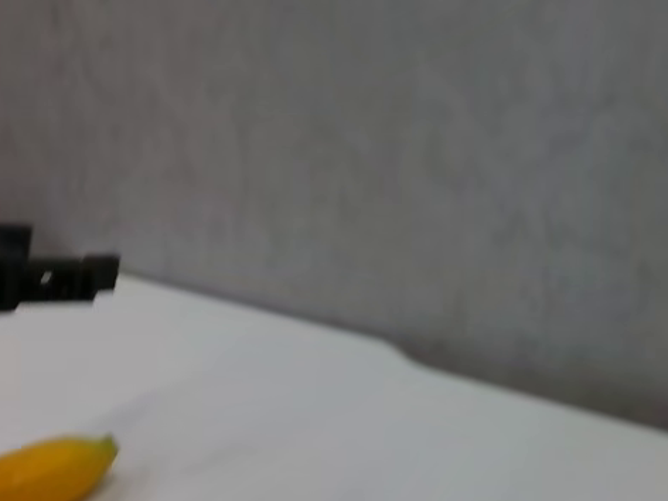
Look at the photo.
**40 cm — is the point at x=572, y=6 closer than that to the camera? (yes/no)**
no

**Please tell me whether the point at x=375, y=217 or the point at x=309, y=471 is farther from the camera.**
the point at x=375, y=217

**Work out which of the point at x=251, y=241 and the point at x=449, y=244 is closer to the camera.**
the point at x=449, y=244

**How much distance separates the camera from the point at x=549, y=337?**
roughly 61.0 cm

